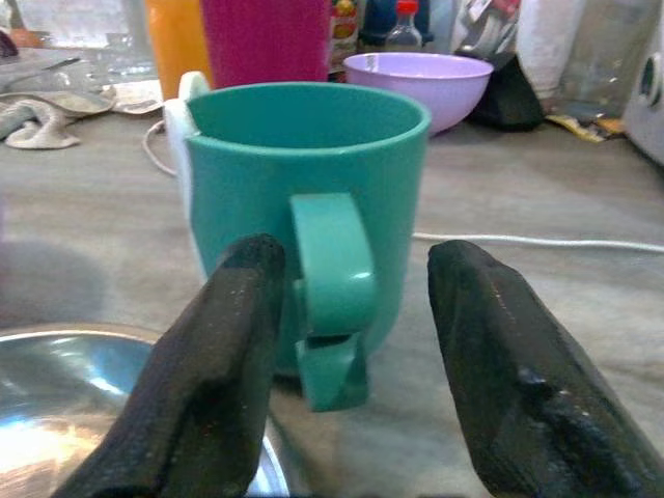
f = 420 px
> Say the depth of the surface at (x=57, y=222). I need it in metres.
0.254
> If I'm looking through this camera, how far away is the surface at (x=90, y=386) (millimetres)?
131
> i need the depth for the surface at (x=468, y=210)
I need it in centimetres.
27.4
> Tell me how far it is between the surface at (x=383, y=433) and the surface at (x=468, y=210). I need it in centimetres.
17.7
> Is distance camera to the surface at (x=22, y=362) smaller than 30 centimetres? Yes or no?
Yes
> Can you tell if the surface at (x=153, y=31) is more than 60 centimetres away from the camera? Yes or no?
No
